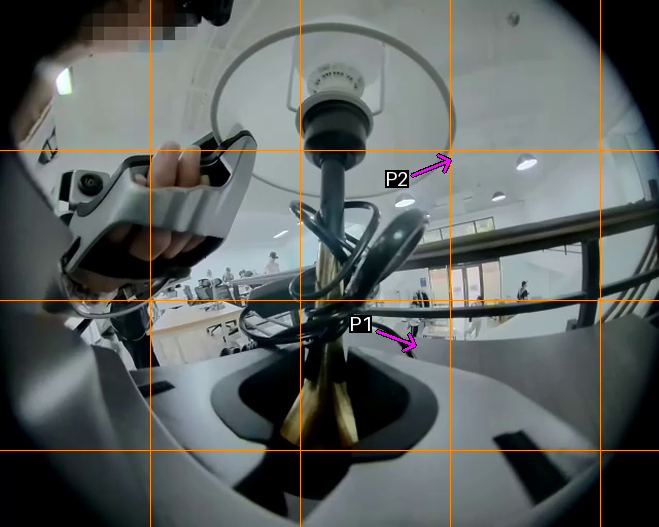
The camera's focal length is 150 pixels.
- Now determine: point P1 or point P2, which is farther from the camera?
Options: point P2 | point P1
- point P2
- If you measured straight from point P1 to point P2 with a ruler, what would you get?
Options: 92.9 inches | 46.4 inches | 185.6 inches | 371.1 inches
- 185.6 inches
